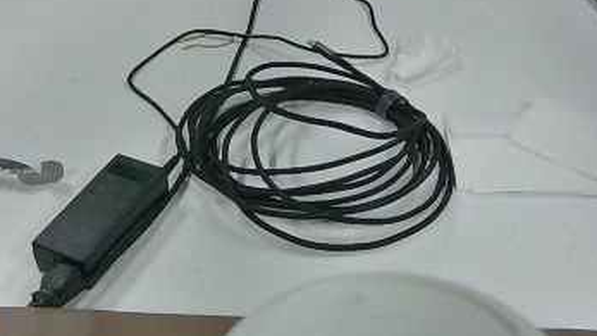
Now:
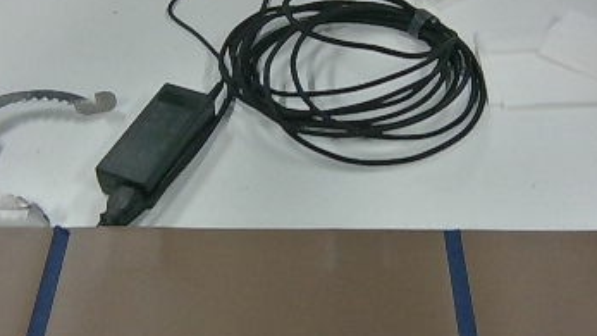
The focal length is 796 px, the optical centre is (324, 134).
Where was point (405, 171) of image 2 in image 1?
[366, 257]
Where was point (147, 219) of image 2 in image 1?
[84, 301]
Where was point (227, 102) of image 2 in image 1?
[183, 177]
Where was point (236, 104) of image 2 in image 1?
[192, 180]
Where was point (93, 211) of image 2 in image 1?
[26, 289]
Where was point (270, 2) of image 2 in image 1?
[235, 76]
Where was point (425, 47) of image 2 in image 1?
[392, 128]
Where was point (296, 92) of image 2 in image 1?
[256, 169]
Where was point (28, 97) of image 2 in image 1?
out of view
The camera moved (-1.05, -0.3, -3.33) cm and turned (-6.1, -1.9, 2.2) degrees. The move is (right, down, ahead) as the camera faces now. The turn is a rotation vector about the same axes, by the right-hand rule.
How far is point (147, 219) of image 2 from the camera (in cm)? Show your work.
Match in image 1: (84, 301)
Lens distortion: small
With the camera's turn undone = (84, 301) rotated by (6.1, 1.9, -2.2) degrees = (121, 221)
Disparity in x = 121 - 147 = -26 px
Pixels from centre = 121 - 324 = -203 px
Depth = (focal length * move right - pixels from centre * move ahead) / disparity = (796 * (-1.05) - (-203) * (-3.33)) / (-26) = (-835.8 - 675.99) / (-26) = -1511.79 / (-26) = 58.1 cm
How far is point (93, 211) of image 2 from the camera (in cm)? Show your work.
Match in image 1: (26, 289)
Lens distortion: small
With the camera's turn undone = (26, 289) rotated by (6.1, 1.9, -2.2) degrees = (64, 212)
Disparity in x = 64 - 93 = -29 px
Pixels from centre = 64 - 324 = -260 px
Depth = (focal length * move right - pixels from centre * move ahead) / disparity = (796 * (-1.05) - (-260) * (-3.33)) / (-29) = (-835.8 - 865.8) / (-29) = -1701.6 / (-29) = 58.7 cm
